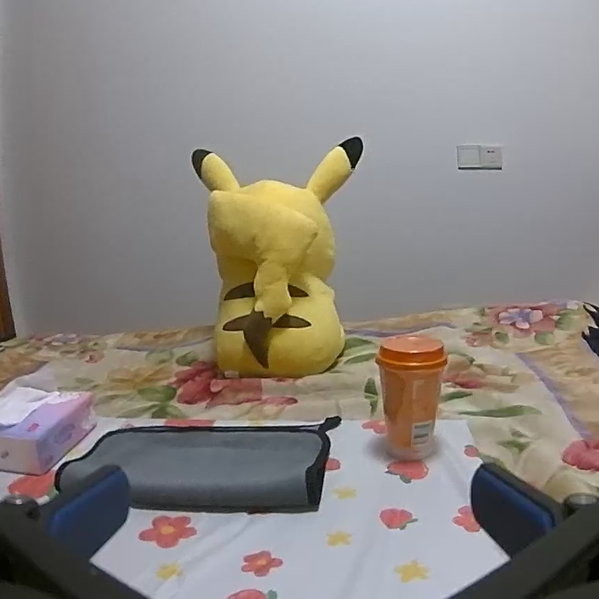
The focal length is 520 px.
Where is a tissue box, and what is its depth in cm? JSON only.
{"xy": [29, 445], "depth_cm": 56.7}
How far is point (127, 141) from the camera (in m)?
1.825
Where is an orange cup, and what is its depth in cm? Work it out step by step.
Location: (411, 363)
Endpoints: (411, 335), (411, 459)
Apparent size = 459 − 335 = 124 px
Actual size ≈ 14.4 cm
Distance = focal length × actual size / apparent size = 520 × 14.4 / 124 = 60.4 cm
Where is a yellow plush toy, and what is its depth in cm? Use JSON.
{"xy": [271, 230], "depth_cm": 85.5}
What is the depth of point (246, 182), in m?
1.847
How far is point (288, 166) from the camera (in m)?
1.819
